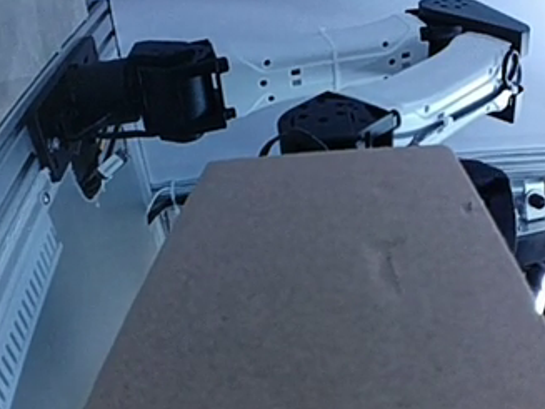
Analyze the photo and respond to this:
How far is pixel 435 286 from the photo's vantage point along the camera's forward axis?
0.277 ft

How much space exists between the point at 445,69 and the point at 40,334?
36.7cm

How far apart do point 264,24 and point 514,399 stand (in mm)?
683

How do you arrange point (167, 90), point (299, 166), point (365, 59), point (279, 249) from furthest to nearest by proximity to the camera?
point (365, 59)
point (167, 90)
point (299, 166)
point (279, 249)

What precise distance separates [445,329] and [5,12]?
1.458ft

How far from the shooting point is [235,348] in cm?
7.6

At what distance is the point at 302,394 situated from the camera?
0.219 ft

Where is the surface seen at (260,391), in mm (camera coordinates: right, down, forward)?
(-2, 22, 68)

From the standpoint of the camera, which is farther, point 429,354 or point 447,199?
point 447,199

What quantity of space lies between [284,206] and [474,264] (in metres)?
0.039

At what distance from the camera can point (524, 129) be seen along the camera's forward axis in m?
0.787

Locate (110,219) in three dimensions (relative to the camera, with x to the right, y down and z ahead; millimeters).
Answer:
(-179, 14, 638)

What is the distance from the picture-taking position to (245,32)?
70.5cm

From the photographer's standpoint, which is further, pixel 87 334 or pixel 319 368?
pixel 87 334

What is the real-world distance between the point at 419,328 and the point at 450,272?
0.58 inches

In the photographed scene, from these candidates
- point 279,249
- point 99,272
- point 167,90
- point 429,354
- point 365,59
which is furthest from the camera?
point 99,272

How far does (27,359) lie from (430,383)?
390 millimetres

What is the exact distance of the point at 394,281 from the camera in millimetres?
87

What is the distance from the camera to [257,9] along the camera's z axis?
690mm

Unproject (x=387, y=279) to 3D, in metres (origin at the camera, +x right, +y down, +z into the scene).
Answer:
(0.017, 0.011, 0.087)

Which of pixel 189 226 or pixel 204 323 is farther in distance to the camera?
pixel 189 226

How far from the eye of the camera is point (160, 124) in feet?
1.668

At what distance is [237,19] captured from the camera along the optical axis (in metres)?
0.695
